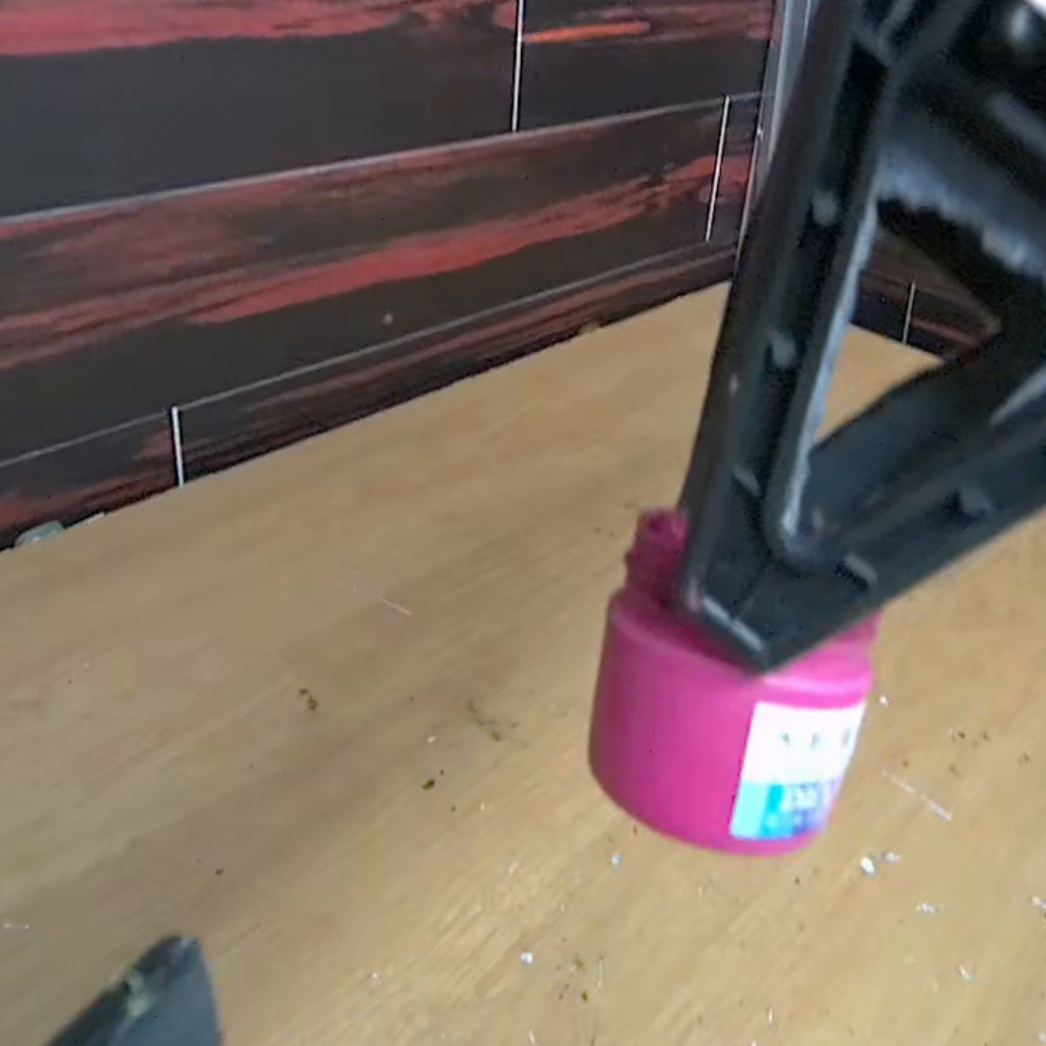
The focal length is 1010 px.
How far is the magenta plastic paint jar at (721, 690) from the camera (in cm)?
12.3
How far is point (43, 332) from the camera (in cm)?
45.8
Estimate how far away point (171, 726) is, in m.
0.388
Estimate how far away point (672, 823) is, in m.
0.127
